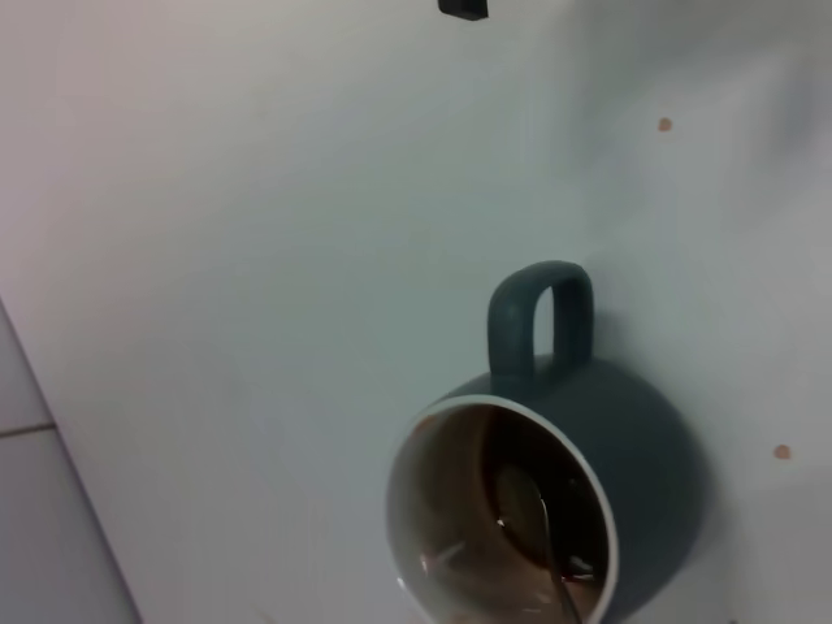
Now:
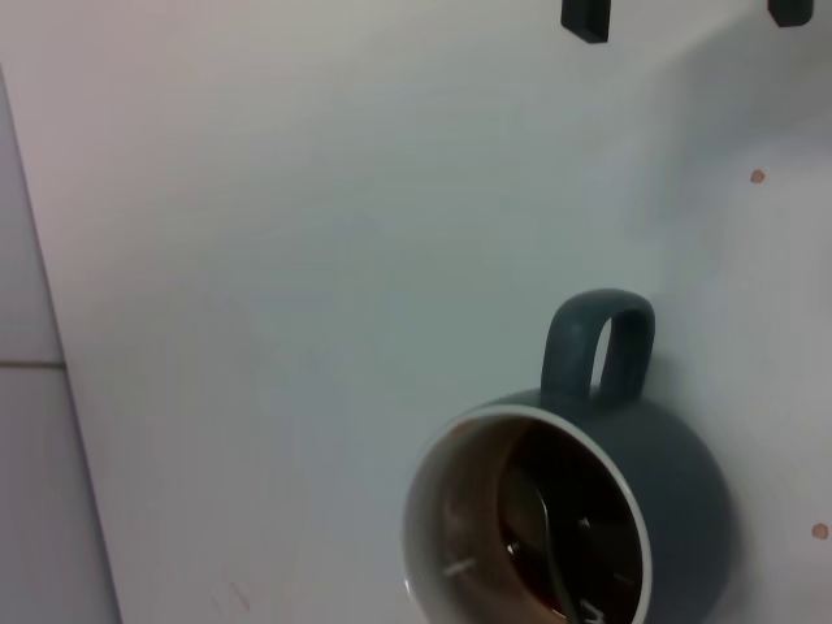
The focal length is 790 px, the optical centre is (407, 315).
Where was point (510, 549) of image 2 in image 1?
[501, 523]
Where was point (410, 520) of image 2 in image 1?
[392, 520]
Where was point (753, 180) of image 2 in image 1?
[661, 128]
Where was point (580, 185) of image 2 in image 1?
[502, 164]
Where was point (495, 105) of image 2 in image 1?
[409, 101]
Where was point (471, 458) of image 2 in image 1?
[441, 449]
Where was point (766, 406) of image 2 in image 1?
[710, 344]
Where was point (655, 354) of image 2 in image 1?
[601, 314]
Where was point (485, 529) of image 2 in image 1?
[472, 511]
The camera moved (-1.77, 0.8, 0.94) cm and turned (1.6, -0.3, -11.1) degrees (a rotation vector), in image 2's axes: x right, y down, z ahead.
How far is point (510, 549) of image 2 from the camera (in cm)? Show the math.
Match in image 1: (501, 523)
Lens distortion: small
With the camera's turn undone = (501, 523) rotated by (-1.6, 0.3, 11.1) degrees = (462, 562)
Parallax in x = 462 - 510 = -48 px
Pixels from centre = 462 - 407 = 55 px
Depth = (focal length * move right - pixels from centre * move ahead) / parallax = (790 * (-1.77) - 55 * 0.94) / (-48) = (-1398.3 - 51.7) / (-48) = -1450 / (-48) = 30.2 cm
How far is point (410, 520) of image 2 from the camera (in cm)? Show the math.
Match in image 1: (392, 520)
Lens distortion: small
With the camera's turn undone = (392, 520) rotated by (-1.6, 0.3, 11.1) degrees = (354, 537)
Parallax in x = 354 - 410 = -56 px
Pixels from centre = 354 - 407 = -53 px
Depth = (focal length * move right - pixels from centre * move ahead) / parallax = (790 * (-1.77) - (-53) * 0.94) / (-56) = (-1398.3 - (-49.82)) / (-56) = -1348.48 / (-56) = 24.1 cm
